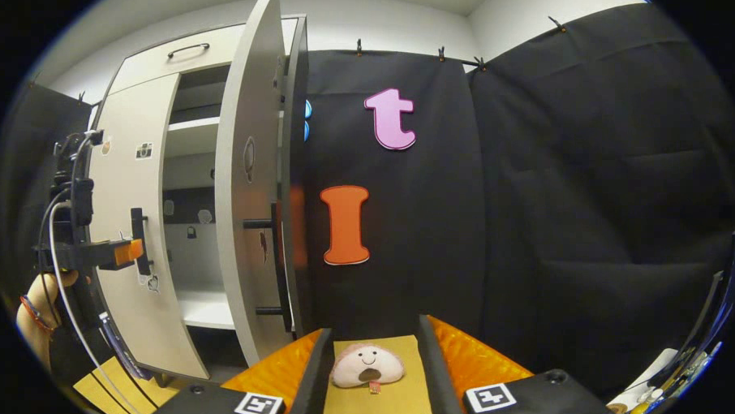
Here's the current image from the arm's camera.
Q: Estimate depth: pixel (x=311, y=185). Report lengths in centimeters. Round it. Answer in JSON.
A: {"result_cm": 45}
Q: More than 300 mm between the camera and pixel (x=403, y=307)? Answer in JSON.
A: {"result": true}
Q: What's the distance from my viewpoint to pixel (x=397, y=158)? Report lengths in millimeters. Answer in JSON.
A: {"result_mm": 487}
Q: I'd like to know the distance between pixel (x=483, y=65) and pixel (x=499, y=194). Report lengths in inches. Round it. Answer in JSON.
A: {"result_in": 14}
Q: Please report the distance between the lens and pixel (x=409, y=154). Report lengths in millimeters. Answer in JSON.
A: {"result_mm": 492}
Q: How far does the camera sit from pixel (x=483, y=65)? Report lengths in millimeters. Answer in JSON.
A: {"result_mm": 494}
